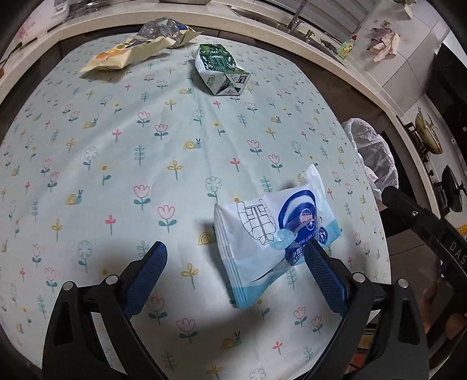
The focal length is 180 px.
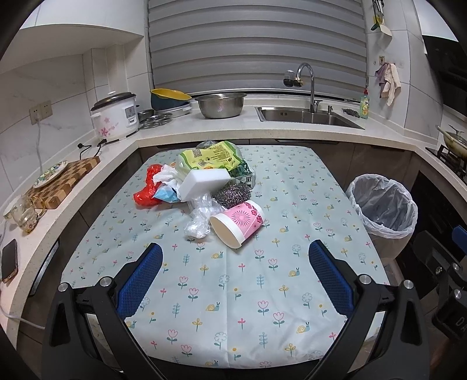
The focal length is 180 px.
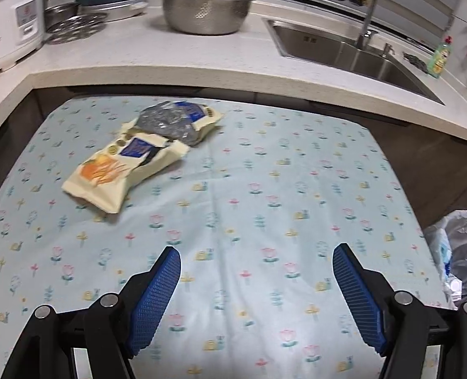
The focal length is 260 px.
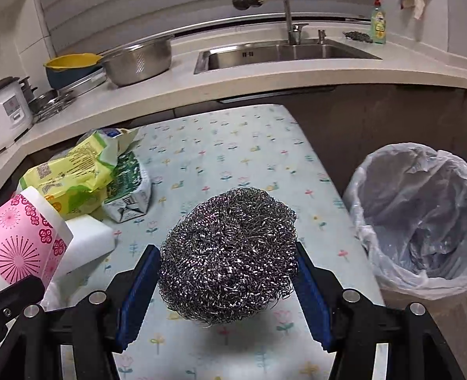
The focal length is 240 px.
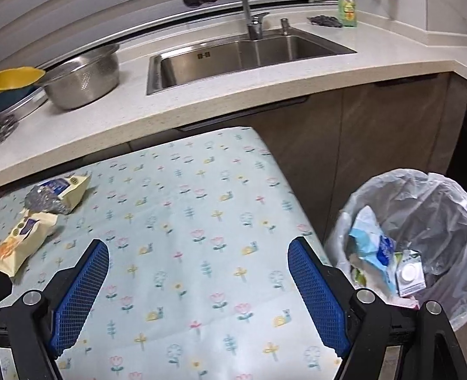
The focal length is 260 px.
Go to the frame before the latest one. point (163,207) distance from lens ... 32 cm
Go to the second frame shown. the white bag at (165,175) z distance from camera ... 42 cm
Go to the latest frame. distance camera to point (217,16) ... 90 cm
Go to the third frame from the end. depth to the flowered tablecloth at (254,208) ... 32 cm
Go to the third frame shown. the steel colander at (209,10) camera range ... 49 cm
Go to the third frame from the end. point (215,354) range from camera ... 21 cm
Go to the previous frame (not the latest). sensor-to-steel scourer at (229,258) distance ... 10 cm
